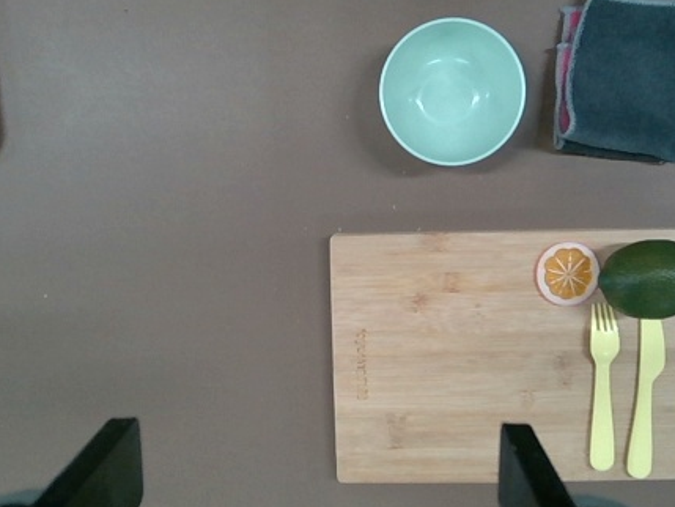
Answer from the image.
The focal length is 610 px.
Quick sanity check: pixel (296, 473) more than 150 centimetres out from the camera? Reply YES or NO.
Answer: NO.
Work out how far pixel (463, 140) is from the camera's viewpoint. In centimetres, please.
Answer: 52.0 centimetres.
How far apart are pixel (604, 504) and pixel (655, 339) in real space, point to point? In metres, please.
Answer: 0.173 metres.
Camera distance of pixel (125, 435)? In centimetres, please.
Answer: 14.5 centimetres.
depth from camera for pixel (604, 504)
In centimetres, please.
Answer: 58.9 centimetres.
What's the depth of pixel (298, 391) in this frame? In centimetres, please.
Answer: 59.9 centimetres.
